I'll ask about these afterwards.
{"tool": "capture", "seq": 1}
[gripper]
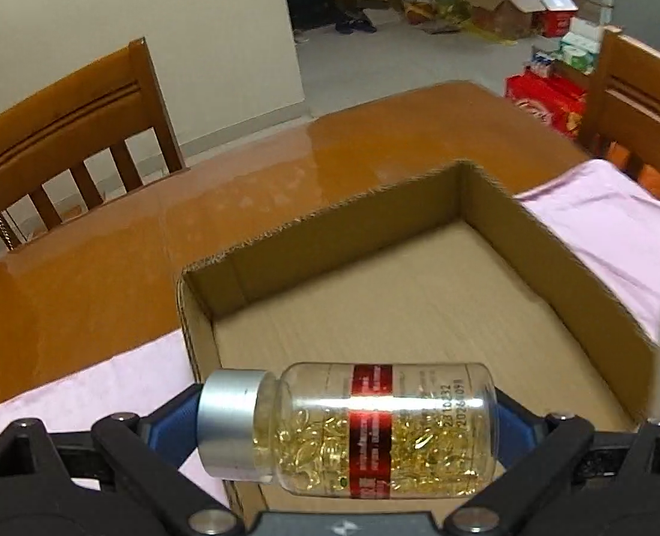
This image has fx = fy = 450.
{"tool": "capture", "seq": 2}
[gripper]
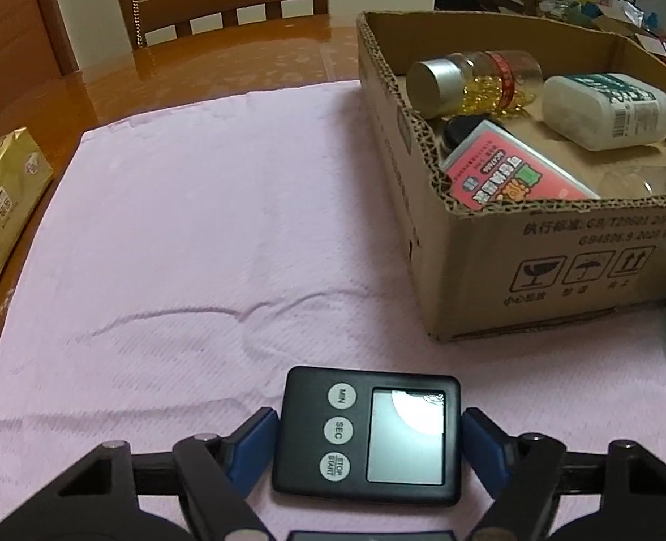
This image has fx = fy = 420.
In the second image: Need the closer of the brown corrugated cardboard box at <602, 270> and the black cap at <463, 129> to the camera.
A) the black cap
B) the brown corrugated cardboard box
B)
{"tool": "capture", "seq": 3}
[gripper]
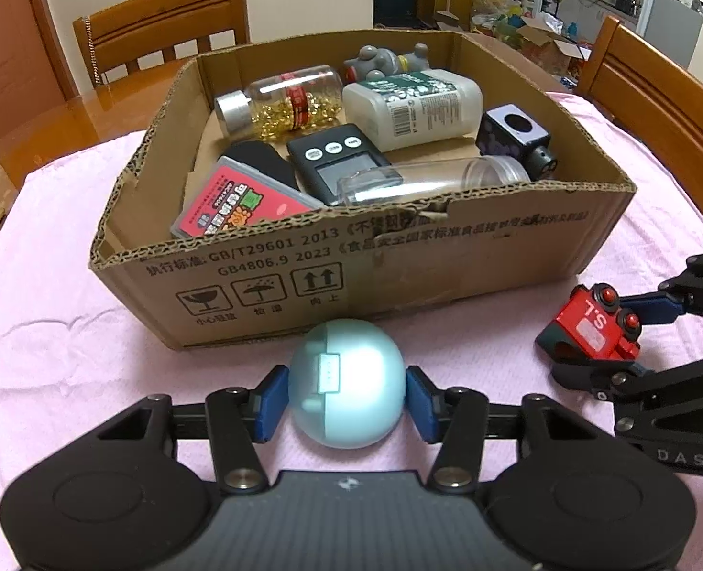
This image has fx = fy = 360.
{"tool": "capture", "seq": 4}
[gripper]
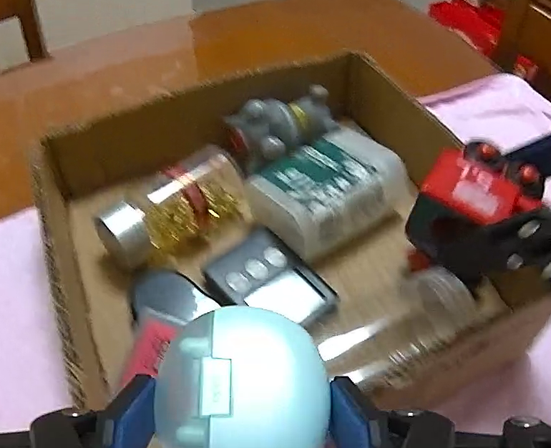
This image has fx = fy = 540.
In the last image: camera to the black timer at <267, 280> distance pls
1 foot
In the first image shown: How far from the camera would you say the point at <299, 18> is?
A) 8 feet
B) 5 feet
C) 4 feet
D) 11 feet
D)
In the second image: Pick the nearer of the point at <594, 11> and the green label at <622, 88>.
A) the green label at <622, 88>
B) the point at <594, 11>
A)
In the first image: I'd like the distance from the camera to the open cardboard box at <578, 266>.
1 foot
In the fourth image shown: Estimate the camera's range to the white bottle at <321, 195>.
1 foot
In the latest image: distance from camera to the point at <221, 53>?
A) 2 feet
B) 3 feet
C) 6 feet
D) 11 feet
A)
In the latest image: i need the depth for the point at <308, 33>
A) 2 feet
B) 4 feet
A)
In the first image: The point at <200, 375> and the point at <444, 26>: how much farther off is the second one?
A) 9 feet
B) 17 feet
A)
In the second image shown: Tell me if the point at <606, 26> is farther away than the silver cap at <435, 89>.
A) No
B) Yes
B)
